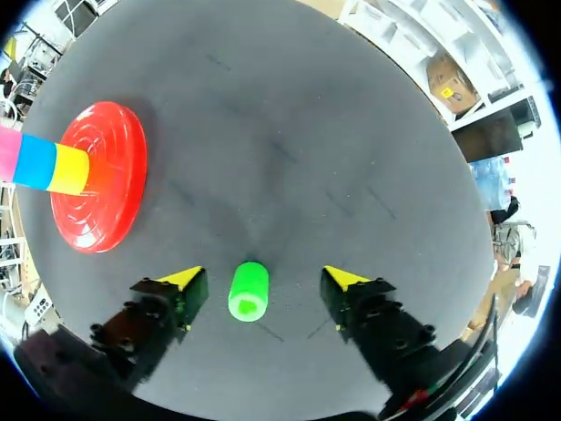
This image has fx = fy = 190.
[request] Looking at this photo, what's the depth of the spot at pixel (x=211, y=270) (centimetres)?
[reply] About 15.3 centimetres
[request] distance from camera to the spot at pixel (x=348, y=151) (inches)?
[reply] About 6.4 inches
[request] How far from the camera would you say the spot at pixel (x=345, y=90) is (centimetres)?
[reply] About 16.2 centimetres
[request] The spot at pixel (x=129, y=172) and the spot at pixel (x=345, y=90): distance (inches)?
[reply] About 8.7 inches
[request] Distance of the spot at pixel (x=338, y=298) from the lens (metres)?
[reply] About 0.082 metres
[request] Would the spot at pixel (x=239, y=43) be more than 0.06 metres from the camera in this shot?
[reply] Yes
